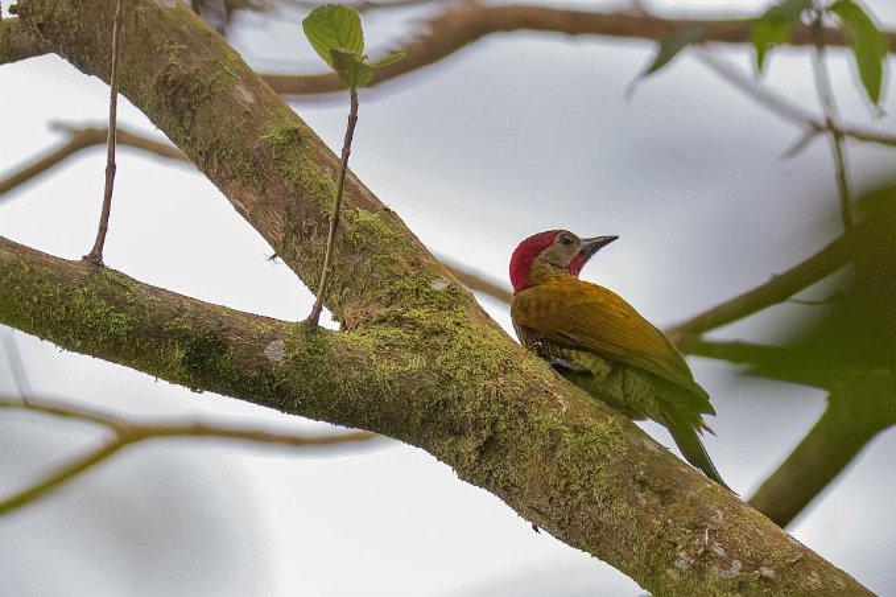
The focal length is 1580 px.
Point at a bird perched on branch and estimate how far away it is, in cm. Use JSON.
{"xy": [603, 341], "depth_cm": 101.5}
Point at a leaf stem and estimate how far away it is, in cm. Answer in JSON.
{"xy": [334, 214], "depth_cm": 80.3}
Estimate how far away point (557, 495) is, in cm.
82.6
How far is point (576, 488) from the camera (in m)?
0.83
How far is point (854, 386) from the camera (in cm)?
43.6
